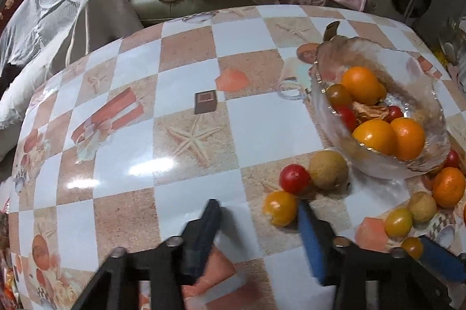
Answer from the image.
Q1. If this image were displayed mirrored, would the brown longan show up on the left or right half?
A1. Left

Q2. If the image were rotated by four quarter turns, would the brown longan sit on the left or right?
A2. Right

